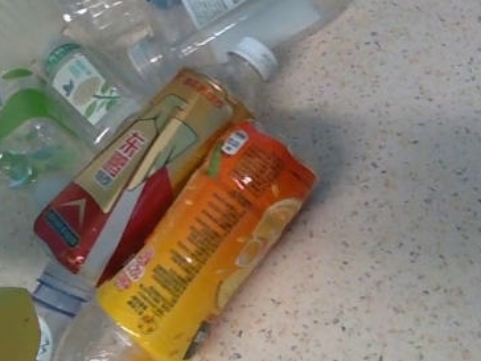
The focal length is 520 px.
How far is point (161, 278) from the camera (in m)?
0.258
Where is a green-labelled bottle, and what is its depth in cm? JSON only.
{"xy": [31, 123], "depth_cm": 37.1}
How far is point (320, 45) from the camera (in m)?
0.383
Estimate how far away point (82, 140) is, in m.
0.352
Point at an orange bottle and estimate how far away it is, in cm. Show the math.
Position in the image: (205, 249)
Opposite edges: (128, 260), (207, 323)
Size in the image = √((207 - 128)² + (323 - 260)²) = 101 px
Real size ≈ 5.2 cm
Distance = focal length · real size / size in the image = 520 · 5.2 / 101 = 26.8 cm
